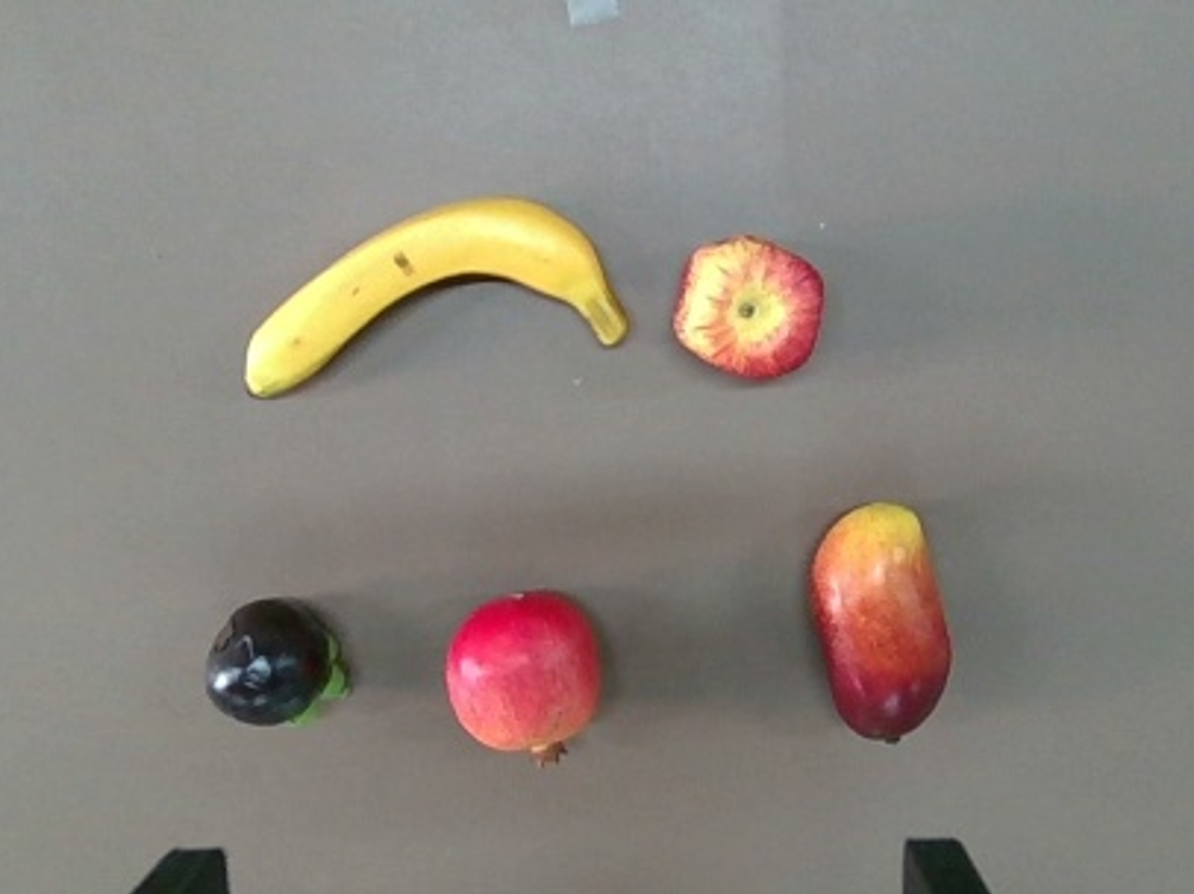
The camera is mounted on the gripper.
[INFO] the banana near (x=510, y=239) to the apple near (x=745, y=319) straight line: 0.118m
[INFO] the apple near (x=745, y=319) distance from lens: 0.517m
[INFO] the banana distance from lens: 0.537m
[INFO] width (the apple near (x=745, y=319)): 0.067m
